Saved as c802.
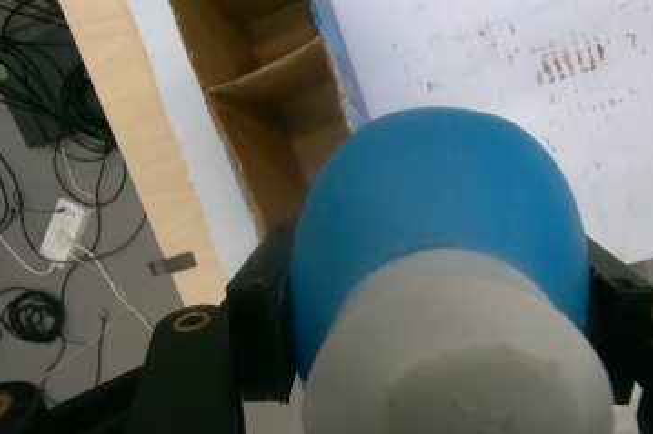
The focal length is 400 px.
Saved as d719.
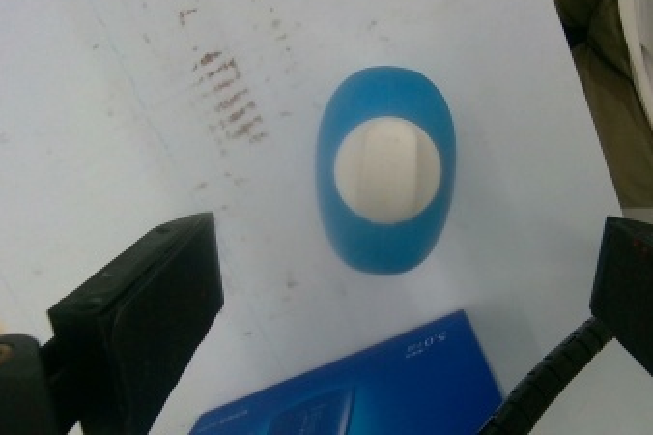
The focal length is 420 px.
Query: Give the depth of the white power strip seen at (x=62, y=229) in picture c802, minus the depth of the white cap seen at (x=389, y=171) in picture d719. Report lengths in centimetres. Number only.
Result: 110
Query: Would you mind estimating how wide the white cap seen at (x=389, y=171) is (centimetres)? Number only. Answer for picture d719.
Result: 3
